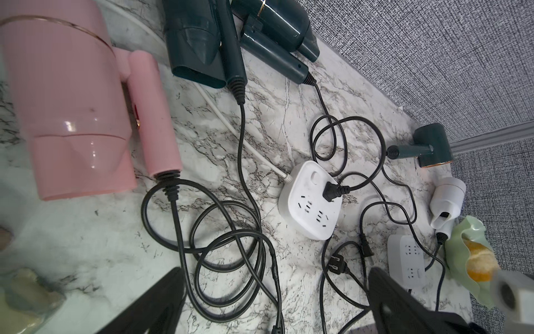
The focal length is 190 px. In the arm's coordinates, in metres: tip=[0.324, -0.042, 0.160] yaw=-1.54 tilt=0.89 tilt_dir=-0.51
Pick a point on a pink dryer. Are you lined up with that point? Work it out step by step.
Pink dryer: pixel (66, 115)
Going straight down, the gripper lands at: (208, 248)
Error right in the picture ~ -0.116 m
Error up in the picture ~ 0.095 m
Picture right, in the arm's axes = (cos(yaw), sin(yaw)) = (cos(-1.54), sin(-1.54)) = (0.031, -1.000)
Picture up, in the arm's axes = (-sin(yaw), cos(yaw)) = (1.000, 0.031)
Move = error right * picture right + error up * picture up = -0.116 * (0.031, -1.000) + 0.095 * (1.000, 0.031) = (0.091, 0.119) m
Goal = tip + move = (0.324, -0.042) + (0.091, 0.119) = (0.415, 0.077) m
Length of the move = sqrt(0.091**2 + 0.119**2) = 0.150 m
Lined up (within 0.02 m)? 0.150 >= 0.02, so no
